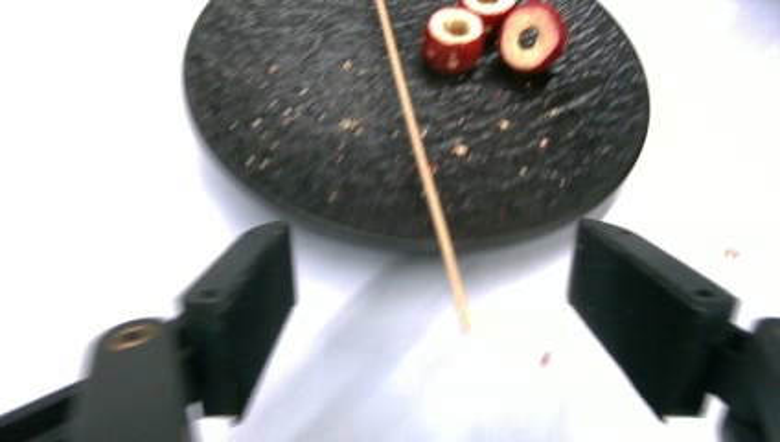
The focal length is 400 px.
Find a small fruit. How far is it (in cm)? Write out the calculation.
Location: (453, 41)
Edges: (424, 40), (482, 40)
Size in the image = 482 - 424 = 58 px
True size ≈ 2.7 cm
Distance from the camera = focal length × true size / size in the image = 400 × 2.7 / 58 = 18.6 cm
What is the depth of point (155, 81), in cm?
19.5
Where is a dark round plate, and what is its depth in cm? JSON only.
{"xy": [534, 140], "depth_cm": 17.4}
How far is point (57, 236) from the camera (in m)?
0.152
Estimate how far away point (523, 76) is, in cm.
19.7
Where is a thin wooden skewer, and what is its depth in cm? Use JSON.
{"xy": [424, 168], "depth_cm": 16.0}
